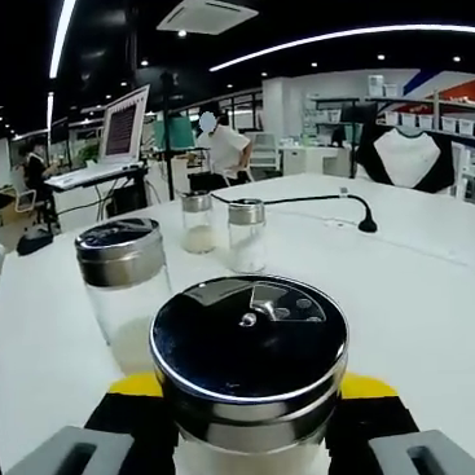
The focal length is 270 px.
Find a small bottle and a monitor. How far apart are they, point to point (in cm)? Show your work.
Small bottle: at (198, 234), depth ~ 39.6 cm
Monitor: at (121, 140), depth ~ 76.6 cm
Offset in the image plane ~ 48.6 cm
Depth offset = 76.6 - 39.6 = 37.0 cm
Total distance = sqrt(offset in the image plane**2 + depth offset**2) = sqrt(48.6**2 + 37.0**2) = 61.1 cm
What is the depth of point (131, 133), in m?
0.717
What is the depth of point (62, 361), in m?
0.192
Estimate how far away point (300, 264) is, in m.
0.366
